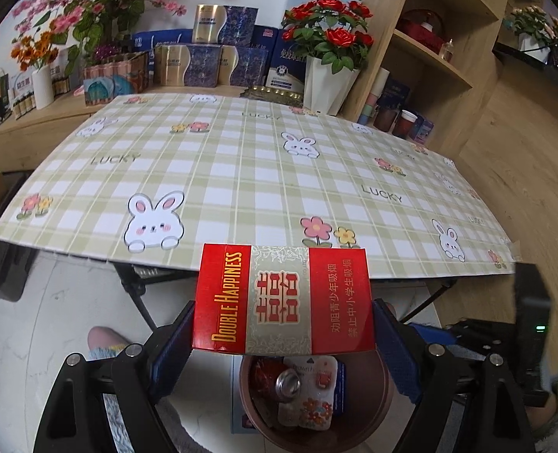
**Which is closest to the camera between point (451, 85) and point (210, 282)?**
point (210, 282)

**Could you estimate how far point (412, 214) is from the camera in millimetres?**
387 millimetres

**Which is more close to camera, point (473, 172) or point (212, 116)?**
point (212, 116)

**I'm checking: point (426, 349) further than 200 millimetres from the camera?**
no

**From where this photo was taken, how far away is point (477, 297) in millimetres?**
651 millimetres

